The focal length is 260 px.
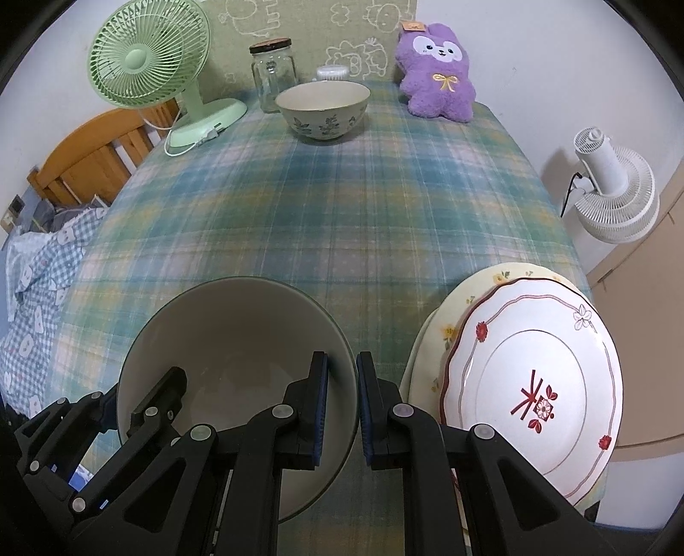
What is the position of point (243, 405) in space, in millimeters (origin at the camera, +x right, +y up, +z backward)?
(-61, -70, -146)

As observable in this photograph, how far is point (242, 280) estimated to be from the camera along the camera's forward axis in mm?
137

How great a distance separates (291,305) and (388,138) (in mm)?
307

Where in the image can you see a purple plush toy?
(436,73)

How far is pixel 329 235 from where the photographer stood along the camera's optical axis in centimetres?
24.4

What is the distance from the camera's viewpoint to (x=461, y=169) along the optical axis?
28.9 cm

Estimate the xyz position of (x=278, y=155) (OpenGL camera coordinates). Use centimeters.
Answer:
(-8.4, 18.5, -31.3)

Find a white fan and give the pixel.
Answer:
(616,193)

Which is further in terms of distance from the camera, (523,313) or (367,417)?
(523,313)

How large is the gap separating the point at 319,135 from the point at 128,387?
12.89 inches

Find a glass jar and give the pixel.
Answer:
(274, 73)

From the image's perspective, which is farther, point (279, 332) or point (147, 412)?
point (279, 332)

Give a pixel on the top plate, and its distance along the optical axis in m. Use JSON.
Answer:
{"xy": [535, 385], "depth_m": 0.146}

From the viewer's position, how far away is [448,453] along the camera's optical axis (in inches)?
2.45

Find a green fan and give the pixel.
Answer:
[150, 60]

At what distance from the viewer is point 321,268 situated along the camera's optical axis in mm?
228

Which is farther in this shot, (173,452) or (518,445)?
(518,445)

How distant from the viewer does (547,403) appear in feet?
0.452

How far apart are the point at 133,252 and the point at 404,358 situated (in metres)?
0.331

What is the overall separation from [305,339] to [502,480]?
110 mm

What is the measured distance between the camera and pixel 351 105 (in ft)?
0.810

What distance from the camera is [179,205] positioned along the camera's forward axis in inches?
11.17
